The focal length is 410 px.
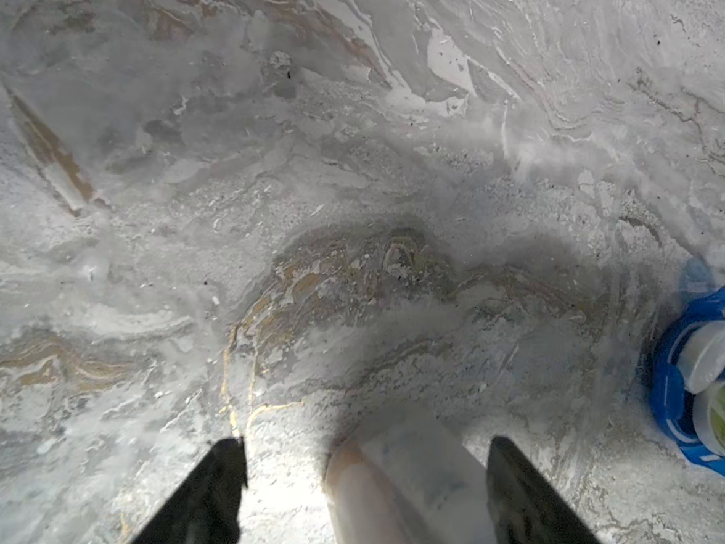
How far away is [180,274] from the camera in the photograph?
0.186 metres

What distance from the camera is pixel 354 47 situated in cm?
19.5

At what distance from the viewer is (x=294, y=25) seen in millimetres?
185

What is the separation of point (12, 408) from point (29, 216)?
0.073 m

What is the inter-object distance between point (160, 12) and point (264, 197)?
3.35 inches

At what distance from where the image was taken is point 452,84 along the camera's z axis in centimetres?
21.2

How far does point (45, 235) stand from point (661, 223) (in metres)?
0.338

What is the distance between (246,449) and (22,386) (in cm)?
9.5

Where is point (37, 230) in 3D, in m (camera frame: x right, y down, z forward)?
(-0.131, -0.016, 0.168)

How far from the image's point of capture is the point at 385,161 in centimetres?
20.6

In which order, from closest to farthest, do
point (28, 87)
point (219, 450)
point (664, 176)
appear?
1. point (219, 450)
2. point (28, 87)
3. point (664, 176)

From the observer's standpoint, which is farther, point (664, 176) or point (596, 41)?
point (664, 176)

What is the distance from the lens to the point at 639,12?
242mm

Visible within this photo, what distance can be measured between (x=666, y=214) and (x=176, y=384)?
303 mm

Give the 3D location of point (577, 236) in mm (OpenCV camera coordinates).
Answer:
(130, -21, 247)

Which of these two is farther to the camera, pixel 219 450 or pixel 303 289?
pixel 303 289

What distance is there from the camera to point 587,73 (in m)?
0.236

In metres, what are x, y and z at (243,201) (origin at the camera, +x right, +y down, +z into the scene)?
(-0.055, -0.031, 0.189)

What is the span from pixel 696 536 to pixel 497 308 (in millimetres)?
228

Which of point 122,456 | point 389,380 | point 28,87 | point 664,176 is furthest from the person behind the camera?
point 664,176

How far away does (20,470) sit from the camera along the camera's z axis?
0.584ft

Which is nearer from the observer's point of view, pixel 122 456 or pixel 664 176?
pixel 122 456

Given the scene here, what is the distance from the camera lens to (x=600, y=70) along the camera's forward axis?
23.8cm
